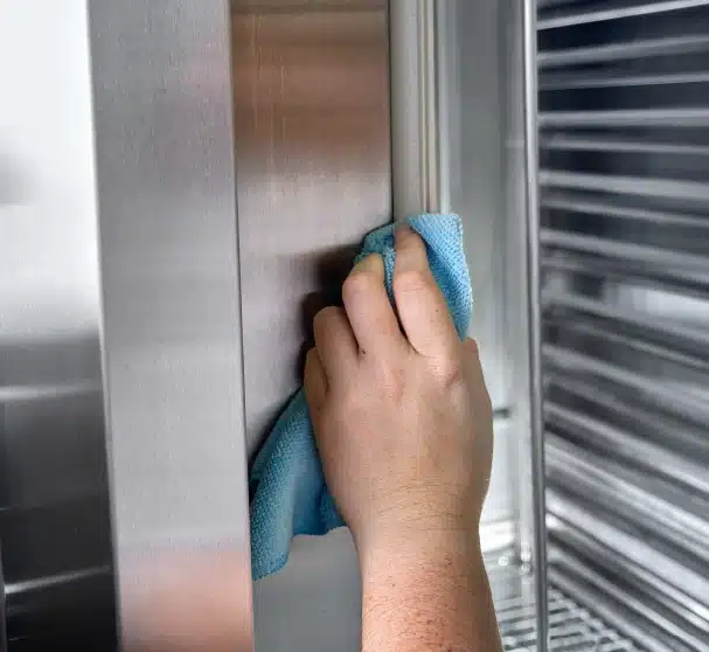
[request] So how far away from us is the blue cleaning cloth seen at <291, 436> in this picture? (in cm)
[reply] ~78.0 cm
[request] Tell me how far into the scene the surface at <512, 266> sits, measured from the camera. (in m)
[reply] ~0.862 m
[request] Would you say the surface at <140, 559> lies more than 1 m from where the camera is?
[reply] no
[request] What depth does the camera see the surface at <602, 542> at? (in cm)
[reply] ~87.4 cm
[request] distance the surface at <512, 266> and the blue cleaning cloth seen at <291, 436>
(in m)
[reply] ~0.170 m
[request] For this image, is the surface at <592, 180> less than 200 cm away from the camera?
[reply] yes
